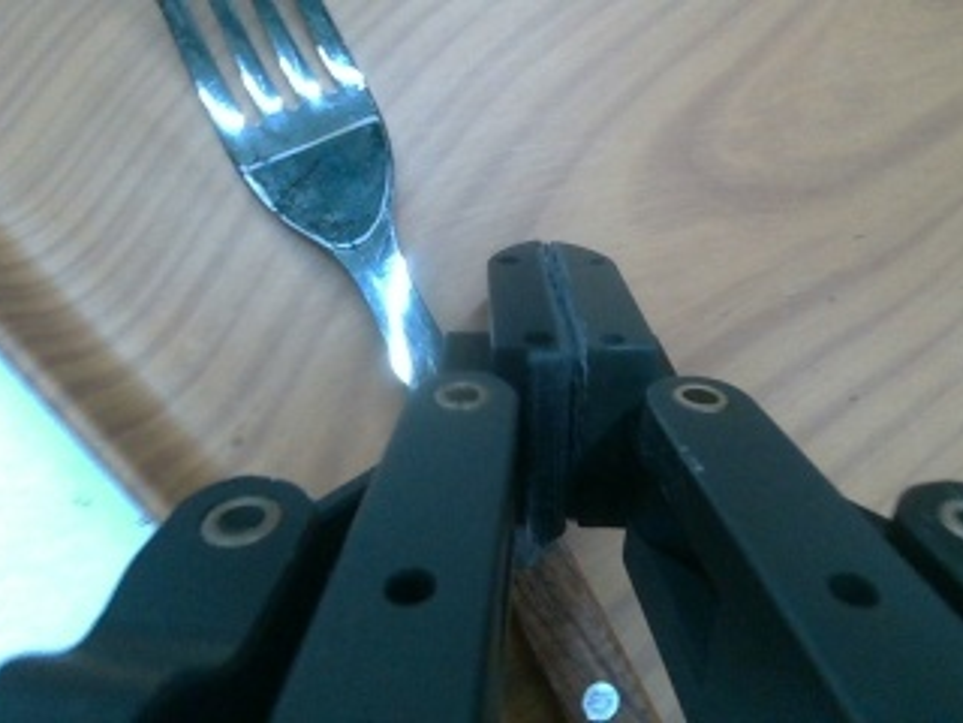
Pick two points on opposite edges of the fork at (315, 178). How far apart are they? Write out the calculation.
True size ≈ 2.2 cm
Endpoints: (266, 203), (390, 142)
Apparent size = √((390 − 266)² + (203 − 142)²) = 138 px
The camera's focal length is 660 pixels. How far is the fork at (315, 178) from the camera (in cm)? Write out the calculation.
Depth = focal length × true size / apparent size = 660 × 2.2 / 138 = 10.5 cm
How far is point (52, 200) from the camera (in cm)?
9.7
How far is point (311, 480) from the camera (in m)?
0.103
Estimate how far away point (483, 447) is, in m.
0.069
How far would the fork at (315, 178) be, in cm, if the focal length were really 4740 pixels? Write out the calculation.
Depth = focal length × true size / apparent size = 4740 × 2.2 / 138 = 75.6 cm
